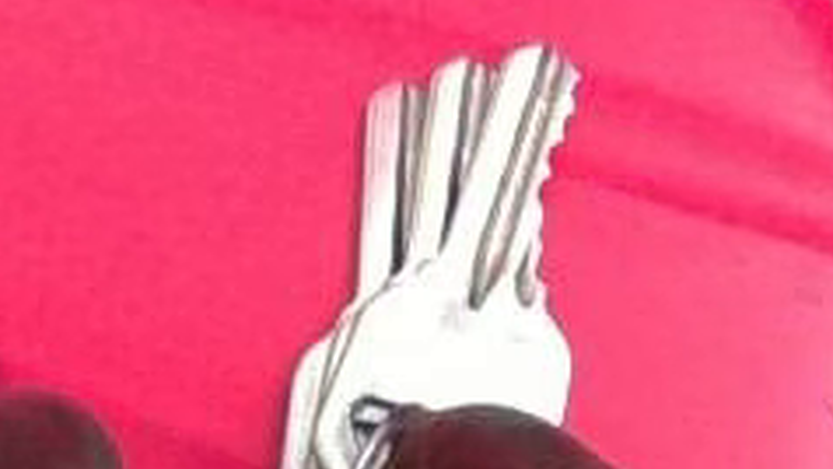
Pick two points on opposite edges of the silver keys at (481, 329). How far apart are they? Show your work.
Actual span ≈ 2.0 cm
Edge pixels: (351, 293), (570, 354)
Apparent span = √((570 - 351)² + (354 - 293)²) = 227 px
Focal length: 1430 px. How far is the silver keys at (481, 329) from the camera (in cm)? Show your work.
Depth = focal length · actual span / apparent span = 1430 · 2.0 / 227 = 12.6 cm
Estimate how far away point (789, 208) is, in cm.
12.7
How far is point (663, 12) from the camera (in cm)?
13.7
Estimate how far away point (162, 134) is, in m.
0.138
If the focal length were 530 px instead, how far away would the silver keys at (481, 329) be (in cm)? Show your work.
Depth = focal length · actual span / apparent span = 530 · 2.0 / 227 = 4.7 cm
